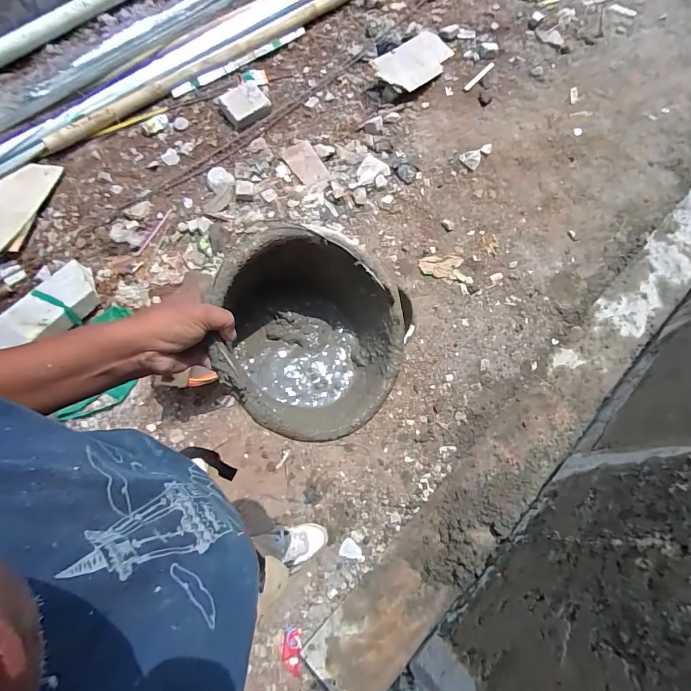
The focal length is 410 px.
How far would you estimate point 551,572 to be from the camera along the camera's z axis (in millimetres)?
945

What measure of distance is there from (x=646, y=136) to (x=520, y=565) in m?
2.098

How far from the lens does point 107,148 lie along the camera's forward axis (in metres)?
1.976

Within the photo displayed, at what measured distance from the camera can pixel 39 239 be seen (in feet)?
5.814

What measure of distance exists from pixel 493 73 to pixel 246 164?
139.4cm

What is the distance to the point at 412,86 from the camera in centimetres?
202.3

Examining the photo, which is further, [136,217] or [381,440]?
[136,217]

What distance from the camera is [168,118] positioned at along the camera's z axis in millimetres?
2023

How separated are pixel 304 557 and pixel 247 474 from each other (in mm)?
336

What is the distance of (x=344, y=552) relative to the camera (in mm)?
1359

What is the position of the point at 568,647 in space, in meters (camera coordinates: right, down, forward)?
(0.390, 0.528, 0.715)

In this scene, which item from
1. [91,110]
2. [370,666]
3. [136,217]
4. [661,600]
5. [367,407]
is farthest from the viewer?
[91,110]

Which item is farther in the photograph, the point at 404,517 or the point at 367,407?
the point at 404,517

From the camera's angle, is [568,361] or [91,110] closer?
[568,361]

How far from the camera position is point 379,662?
4.031ft

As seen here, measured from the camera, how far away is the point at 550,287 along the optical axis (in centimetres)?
172.3

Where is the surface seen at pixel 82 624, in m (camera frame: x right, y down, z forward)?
(-0.140, 0.148, 0.217)

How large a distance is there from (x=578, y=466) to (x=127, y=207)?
2015 millimetres

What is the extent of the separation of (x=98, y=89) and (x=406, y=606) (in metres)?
2.660

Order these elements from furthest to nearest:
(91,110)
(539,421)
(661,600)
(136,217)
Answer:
(91,110) > (136,217) > (539,421) > (661,600)

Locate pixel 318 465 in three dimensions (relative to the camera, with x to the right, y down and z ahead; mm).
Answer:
(-96, 429, 1461)

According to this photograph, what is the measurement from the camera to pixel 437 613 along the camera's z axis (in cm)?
126.0

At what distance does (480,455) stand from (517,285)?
728 mm
